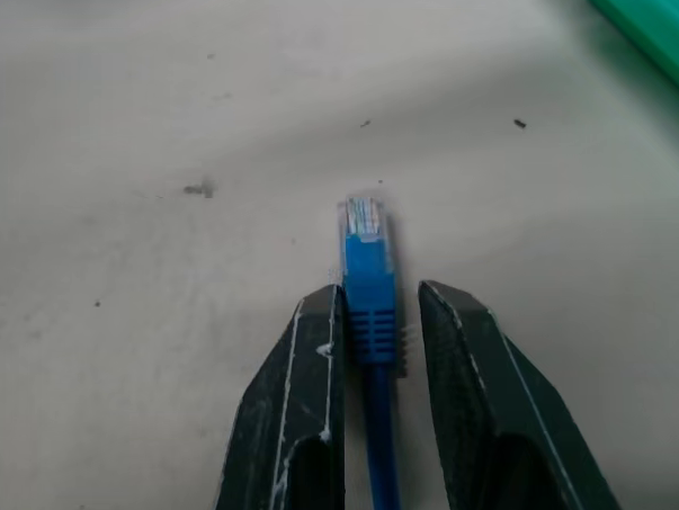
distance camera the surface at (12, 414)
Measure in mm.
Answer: approximately 92 mm
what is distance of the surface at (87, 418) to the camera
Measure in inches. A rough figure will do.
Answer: approximately 4 in
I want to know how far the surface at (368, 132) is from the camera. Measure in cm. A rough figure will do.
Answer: approximately 12 cm
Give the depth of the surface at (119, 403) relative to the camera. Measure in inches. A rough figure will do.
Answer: approximately 4 in
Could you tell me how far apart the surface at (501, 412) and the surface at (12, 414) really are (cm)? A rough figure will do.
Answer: approximately 10 cm
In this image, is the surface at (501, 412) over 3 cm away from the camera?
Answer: yep
